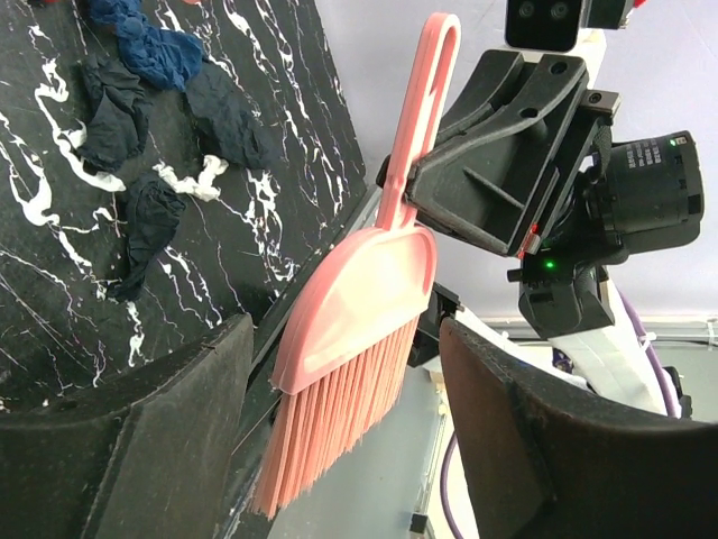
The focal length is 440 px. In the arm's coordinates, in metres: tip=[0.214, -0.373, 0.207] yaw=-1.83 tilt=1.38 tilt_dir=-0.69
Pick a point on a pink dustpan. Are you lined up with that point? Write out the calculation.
Pink dustpan: pixel (370, 286)
Going straight down, the gripper lands at: (322, 327)
Error right in the picture ≈ 0.027 m
Error up in the picture ≈ 0.019 m
Picture right, in the arm's axes = (cos(yaw), sin(yaw)) = (cos(-1.83), sin(-1.83)) = (-0.256, -0.967)
Picture up, in the arm's axes = (-sin(yaw), cos(yaw)) = (0.967, -0.256)
Move = error right × picture right + error up × picture up = 0.027 × (-0.256, -0.967) + 0.019 × (0.967, -0.256) = (0.011, -0.031) m
Goal = tip + move = (0.214, -0.373) + (0.011, -0.031) = (0.225, -0.404) m
Distance to move = √(0.011² + (-0.031)²) = 0.033 m
Lined up (within 0.02 m)? 0.033 ≥ 0.02, so no
